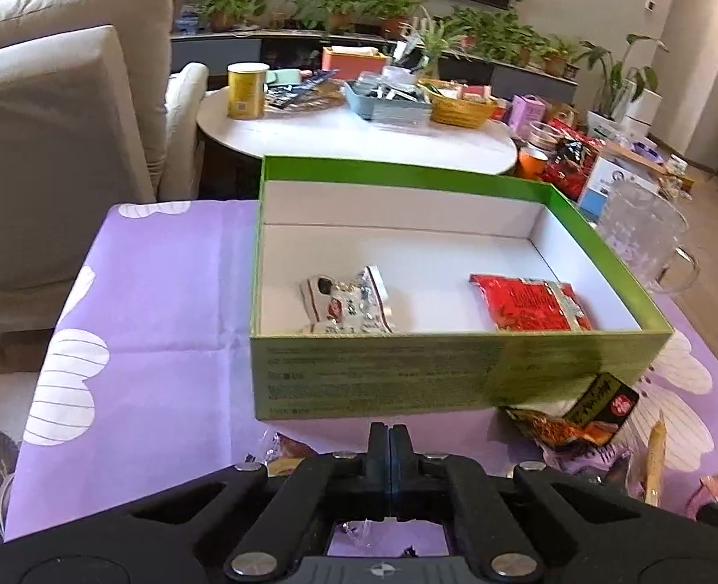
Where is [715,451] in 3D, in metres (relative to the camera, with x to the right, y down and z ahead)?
(0.288, 0.122, 0.254)

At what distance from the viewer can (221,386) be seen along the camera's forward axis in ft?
0.838

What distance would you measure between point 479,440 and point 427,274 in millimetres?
159

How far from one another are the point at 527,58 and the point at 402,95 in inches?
78.05

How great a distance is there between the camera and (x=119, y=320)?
0.921 ft

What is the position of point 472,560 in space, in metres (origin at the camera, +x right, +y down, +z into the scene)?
(0.017, 0.041, 0.058)

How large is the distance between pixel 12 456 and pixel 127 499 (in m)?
0.742

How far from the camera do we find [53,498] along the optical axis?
17.7 centimetres

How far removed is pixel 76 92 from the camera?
366 millimetres

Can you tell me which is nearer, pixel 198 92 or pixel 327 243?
pixel 327 243

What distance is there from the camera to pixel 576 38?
2.410 meters

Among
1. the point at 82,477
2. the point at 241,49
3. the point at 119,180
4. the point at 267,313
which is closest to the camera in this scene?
the point at 82,477

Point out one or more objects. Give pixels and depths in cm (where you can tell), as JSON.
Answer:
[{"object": "purple flowered tablecloth", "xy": [163, 313], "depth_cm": 29.3}, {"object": "small clear-wrapped snack", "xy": [281, 448]}, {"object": "open green box", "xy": [370, 369], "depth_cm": 22.5}, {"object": "silver-white packet", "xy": [348, 304], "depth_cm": 30.0}, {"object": "red packet", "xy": [530, 304], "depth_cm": 31.5}]

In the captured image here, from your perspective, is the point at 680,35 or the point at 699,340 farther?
the point at 680,35

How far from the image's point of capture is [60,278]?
71.9cm

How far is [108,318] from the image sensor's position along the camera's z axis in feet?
0.918

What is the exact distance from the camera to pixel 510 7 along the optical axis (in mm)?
2237

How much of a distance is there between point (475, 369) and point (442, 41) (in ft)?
3.899
